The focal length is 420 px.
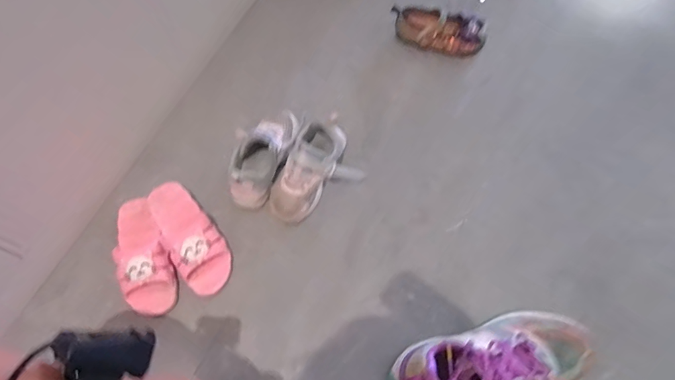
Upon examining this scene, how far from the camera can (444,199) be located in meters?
0.712

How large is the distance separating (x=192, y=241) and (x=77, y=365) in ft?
1.074

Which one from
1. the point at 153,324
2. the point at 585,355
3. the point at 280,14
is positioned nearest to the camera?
the point at 585,355

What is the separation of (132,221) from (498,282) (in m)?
0.608

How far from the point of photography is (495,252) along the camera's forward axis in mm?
679

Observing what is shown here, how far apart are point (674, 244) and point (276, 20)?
831 millimetres

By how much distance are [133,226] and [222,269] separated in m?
0.177

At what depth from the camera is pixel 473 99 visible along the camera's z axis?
31.89 inches

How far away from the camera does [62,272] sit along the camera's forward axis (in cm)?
66.6

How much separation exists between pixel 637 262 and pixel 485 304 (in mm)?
251

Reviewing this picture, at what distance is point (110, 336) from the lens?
338 mm

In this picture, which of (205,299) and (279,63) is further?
(279,63)

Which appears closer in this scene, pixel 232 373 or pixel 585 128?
pixel 232 373

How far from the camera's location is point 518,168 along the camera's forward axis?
2.400 feet

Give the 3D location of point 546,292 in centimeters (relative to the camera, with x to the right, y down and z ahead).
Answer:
(32.3, 15.9, 65.8)

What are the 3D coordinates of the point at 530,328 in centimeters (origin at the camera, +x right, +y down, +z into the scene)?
(26.6, 19.1, 58.5)

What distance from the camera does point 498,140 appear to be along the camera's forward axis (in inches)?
30.09

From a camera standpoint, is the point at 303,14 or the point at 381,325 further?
the point at 303,14

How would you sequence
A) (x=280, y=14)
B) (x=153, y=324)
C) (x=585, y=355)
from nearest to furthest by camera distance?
(x=585, y=355)
(x=153, y=324)
(x=280, y=14)

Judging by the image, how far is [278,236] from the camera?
68.6 centimetres

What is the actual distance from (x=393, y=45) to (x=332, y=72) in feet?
0.460

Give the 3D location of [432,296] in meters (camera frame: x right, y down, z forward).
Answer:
(0.145, 0.165, 0.647)

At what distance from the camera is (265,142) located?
685mm
